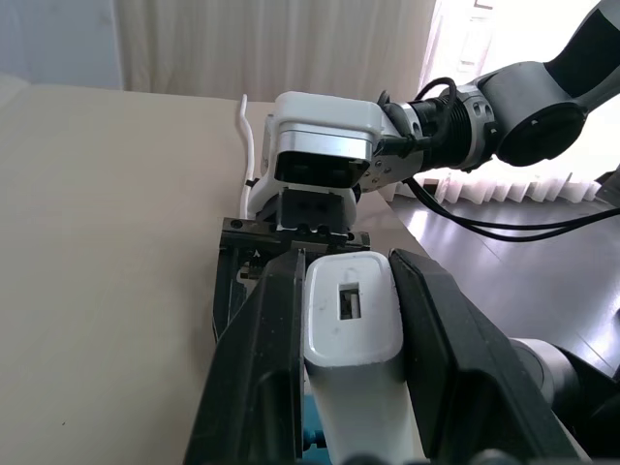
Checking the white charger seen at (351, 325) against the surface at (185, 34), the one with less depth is the white charger seen at (351, 325).
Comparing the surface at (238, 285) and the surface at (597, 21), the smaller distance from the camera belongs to the surface at (238, 285).
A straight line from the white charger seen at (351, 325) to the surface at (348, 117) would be 11.1 centimeters long.
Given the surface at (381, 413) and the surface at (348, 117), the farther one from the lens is the surface at (348, 117).
